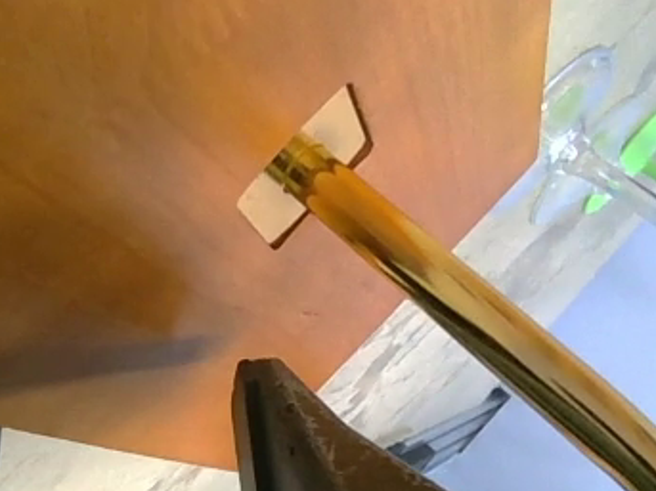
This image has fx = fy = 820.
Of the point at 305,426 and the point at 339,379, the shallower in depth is the point at 305,426.
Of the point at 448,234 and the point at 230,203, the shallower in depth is the point at 230,203.
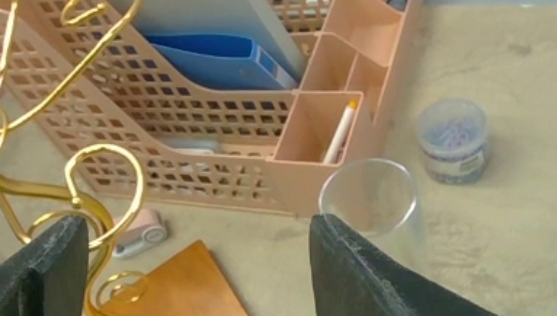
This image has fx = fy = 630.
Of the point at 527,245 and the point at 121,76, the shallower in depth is the point at 527,245.
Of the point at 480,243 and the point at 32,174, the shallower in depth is the point at 480,243.
